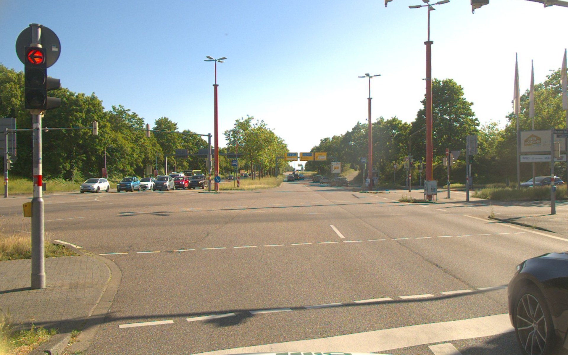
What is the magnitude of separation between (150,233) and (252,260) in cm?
475

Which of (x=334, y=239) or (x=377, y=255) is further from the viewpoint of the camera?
(x=334, y=239)

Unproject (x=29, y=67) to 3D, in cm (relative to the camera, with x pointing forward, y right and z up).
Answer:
(634, -345, 136)

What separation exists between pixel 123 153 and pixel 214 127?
33.7m

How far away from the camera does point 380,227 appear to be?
48.4 feet

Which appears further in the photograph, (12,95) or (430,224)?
(12,95)

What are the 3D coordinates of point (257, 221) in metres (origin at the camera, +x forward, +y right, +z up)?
(16.41, -1.07, -1.52)

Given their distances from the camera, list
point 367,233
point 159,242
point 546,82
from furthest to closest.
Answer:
point 546,82, point 367,233, point 159,242

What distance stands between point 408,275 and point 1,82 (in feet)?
283

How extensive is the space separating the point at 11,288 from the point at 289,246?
5.82 metres

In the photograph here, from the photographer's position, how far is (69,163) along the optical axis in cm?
6660

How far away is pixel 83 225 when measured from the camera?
49.0 feet

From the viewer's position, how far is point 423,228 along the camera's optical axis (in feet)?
47.7

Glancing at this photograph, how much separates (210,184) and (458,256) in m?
38.5

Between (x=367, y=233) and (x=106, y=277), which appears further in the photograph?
(x=367, y=233)

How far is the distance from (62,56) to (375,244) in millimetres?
7507

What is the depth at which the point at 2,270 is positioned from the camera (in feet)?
26.3

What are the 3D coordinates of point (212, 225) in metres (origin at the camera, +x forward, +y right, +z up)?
(14.85, -2.37, -1.52)

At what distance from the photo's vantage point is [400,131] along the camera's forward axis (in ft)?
240

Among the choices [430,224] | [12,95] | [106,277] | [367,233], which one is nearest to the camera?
[106,277]

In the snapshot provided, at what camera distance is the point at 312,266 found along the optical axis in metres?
8.49

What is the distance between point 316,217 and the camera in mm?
17814

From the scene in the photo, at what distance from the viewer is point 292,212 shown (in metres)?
20.3
